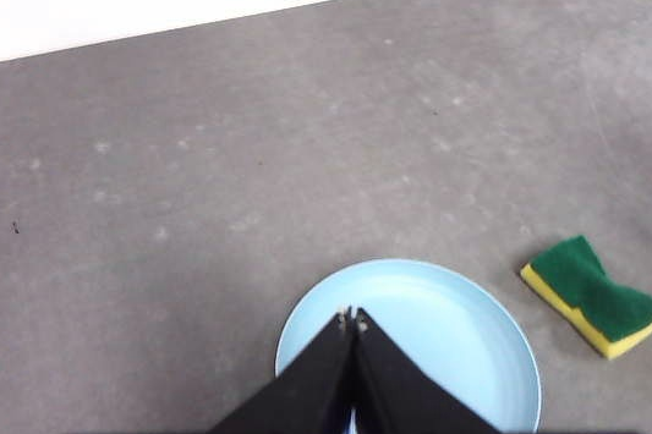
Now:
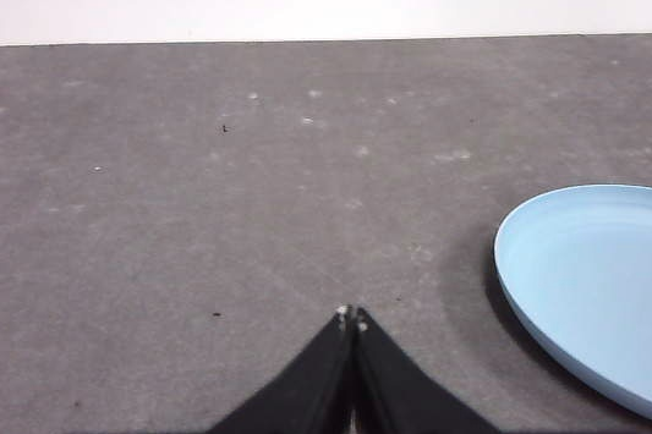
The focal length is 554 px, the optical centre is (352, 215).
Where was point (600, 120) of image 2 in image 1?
[370, 140]
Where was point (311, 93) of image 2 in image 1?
[98, 147]
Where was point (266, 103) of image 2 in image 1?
[52, 174]
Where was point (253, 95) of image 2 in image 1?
[37, 164]
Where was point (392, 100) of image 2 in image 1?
[183, 144]
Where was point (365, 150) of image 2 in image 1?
[163, 232]
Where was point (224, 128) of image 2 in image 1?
[15, 228]
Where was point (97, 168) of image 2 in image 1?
out of view
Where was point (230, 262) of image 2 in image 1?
[59, 421]
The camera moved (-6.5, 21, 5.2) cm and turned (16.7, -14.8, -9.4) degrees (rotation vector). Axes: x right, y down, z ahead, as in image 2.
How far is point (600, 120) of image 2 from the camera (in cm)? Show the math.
Same point in image 1: (370, 140)
Lens distortion: small
Without the rotation = (370, 140) rotated by (-16.7, 14.8, 9.4) degrees = (518, 320)
Disparity in y = 320 - 120 = 200 px
Pixels from centre = 320 - 215 = 105 px
Depth = (focal length * move down - pixels from centre * move ahead) / disparity = (554 * 21 - 105 * 5.2) / 200 = (11634 - 546) / 200 = 11088 / 200 = 55.4 cm
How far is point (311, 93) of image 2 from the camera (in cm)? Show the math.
Same point in image 1: (98, 147)
Lens distortion: small
Without the rotation = (98, 147) rotated by (-16.7, 14.8, 9.4) degrees = (257, 282)
Disparity in y = 282 - 93 = 189 px
Pixels from centre = 282 - 215 = 67 px
Depth = (focal length * move down - pixels from centre * move ahead) / disparity = (554 * 21 - 67 * 5.2) / 189 = (11634 - 348.4) / 189 = 11285.6 / 189 = 59.7 cm
